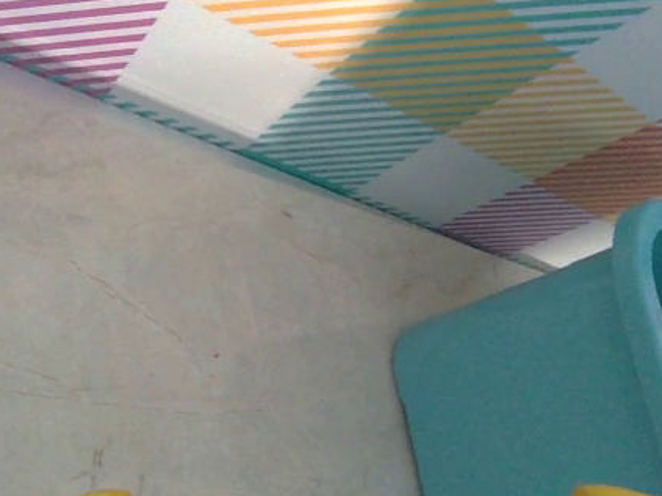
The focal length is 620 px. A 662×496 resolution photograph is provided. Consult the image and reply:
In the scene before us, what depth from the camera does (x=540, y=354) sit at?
30.1cm

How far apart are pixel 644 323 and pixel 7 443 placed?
270mm

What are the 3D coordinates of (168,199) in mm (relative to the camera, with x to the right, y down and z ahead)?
(-88, -26, 339)

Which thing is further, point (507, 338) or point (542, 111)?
point (542, 111)

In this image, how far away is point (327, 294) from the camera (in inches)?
15.20

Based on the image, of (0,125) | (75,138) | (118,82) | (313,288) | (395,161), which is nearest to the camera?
(0,125)

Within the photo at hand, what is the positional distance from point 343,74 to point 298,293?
129mm

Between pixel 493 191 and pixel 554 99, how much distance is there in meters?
0.10

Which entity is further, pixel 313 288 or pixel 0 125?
pixel 313 288

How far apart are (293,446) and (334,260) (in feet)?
0.40

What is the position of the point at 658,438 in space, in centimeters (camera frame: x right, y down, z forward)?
(13.5, 7.9, 24.4)

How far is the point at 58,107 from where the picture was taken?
319 mm

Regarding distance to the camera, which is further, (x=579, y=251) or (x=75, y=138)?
(x=579, y=251)

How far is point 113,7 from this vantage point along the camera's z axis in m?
0.29

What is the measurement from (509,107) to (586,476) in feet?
0.67

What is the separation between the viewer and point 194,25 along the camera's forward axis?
0.30 metres

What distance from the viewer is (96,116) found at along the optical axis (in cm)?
33.1

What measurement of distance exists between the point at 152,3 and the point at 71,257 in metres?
0.12

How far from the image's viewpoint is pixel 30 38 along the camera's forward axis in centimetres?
31.1

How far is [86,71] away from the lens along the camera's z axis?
1.091 feet

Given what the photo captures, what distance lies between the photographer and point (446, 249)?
472 millimetres

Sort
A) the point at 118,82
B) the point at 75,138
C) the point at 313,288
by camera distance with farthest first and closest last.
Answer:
the point at 313,288
the point at 118,82
the point at 75,138

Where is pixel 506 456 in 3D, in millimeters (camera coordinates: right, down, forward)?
(93, 111, 317)
